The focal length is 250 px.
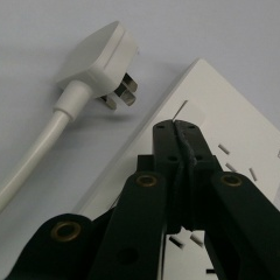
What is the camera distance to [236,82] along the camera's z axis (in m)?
0.192

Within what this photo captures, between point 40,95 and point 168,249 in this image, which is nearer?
point 168,249

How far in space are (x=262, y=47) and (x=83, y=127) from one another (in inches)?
7.03

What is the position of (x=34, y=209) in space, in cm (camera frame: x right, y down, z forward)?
(-4.8, 3.2, 11.9)

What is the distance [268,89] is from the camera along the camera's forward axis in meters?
0.204

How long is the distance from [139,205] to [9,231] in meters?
0.078

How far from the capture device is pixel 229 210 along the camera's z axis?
0.061 meters

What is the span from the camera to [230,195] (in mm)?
66

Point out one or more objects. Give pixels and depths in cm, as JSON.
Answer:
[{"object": "power strip", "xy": [235, 145], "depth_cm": 14.0}]

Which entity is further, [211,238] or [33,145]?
[33,145]

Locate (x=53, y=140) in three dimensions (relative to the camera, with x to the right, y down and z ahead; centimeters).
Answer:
(-3.6, 0.0, 10.7)

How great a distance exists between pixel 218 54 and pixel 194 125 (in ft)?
0.394

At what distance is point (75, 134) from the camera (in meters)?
0.136

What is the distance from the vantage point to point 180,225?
0.269 ft

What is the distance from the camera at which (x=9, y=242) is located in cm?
11.2

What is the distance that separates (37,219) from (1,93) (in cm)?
6.4

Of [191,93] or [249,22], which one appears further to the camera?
[249,22]

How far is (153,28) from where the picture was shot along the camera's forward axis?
177 millimetres
